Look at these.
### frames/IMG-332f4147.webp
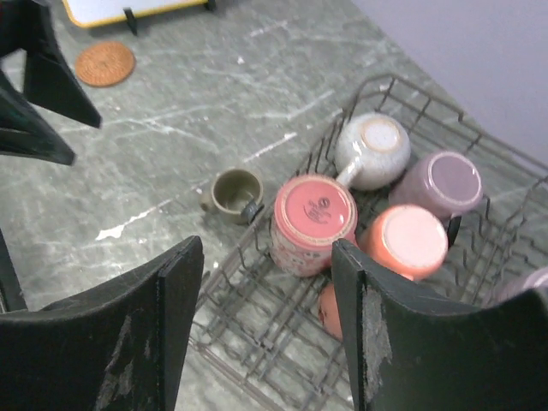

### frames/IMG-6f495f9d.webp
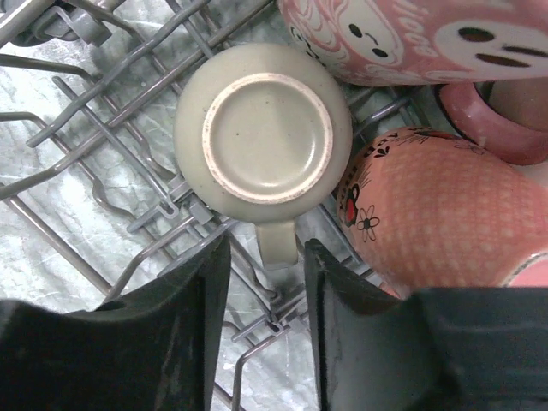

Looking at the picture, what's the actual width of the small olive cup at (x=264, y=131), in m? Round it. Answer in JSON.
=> {"estimate_m": 0.06}
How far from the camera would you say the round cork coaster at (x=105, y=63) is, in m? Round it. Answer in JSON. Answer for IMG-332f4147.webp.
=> {"estimate_m": 0.57}
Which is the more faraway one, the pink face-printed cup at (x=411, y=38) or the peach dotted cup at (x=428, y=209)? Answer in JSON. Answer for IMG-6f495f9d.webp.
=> {"estimate": "peach dotted cup"}
